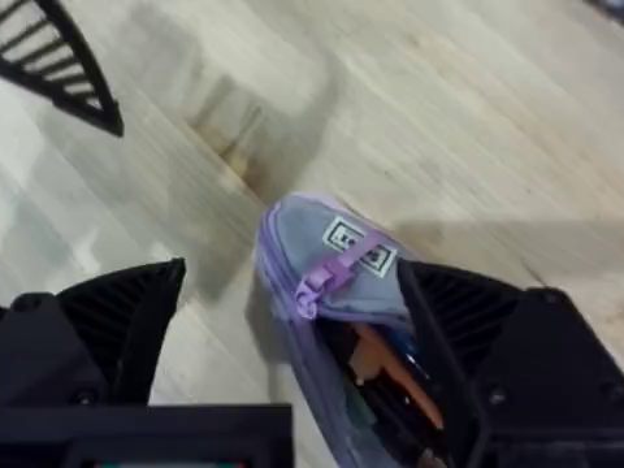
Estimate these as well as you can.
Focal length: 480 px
The distance from the camera to the spot at x=264, y=103 is 335 millimeters.
The distance from the camera to the orange pen located at x=408, y=382 is 272 millimeters.
Of the spot at x=60, y=133 and the spot at x=373, y=317, the shallower in depth is the spot at x=373, y=317.
The z-distance from the camera to the spot at x=590, y=277 is 291 millimeters.
From the viewpoint of this photo, the spot at x=442, y=126 is 310 millimeters away.
